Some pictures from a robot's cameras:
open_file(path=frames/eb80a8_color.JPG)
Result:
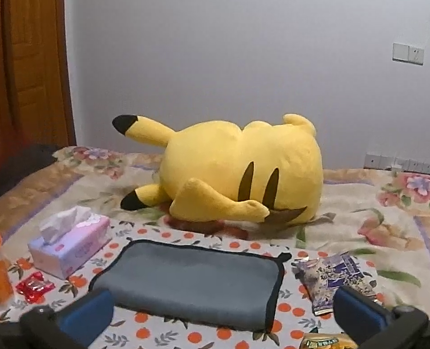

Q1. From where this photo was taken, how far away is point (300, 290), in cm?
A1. around 53.7cm

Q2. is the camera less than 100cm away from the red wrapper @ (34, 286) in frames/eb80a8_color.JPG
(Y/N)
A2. Y

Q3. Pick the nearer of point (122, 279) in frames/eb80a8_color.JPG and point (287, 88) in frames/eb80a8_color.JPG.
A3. point (122, 279) in frames/eb80a8_color.JPG

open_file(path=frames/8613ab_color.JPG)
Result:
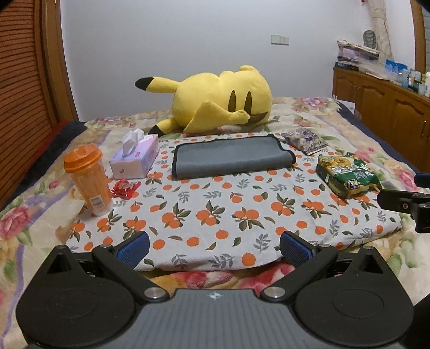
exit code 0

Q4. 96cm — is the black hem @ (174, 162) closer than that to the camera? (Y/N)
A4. Y

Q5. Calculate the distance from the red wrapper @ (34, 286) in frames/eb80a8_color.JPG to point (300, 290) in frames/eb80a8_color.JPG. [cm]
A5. around 47.9cm

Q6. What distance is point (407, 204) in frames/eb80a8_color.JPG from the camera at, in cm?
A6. around 85.0cm

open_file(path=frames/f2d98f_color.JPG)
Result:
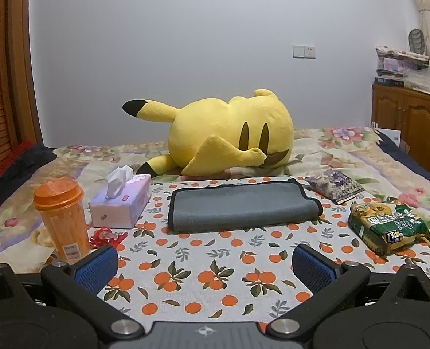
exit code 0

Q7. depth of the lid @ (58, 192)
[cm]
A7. around 35.1cm

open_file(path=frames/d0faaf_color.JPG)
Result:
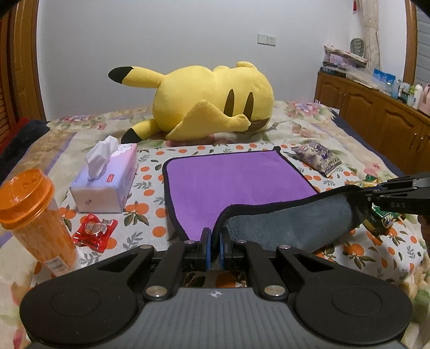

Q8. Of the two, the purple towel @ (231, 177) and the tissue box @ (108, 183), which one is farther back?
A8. the purple towel

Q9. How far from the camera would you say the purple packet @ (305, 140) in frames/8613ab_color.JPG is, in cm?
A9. around 56.5cm

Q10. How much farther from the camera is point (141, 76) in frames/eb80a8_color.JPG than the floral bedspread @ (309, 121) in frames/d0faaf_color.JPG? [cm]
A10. 105.7cm

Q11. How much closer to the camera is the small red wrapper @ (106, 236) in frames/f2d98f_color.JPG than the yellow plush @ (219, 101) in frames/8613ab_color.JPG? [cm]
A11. 25.2cm

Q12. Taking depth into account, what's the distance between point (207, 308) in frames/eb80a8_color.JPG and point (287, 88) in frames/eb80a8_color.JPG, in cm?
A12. around 145.7cm

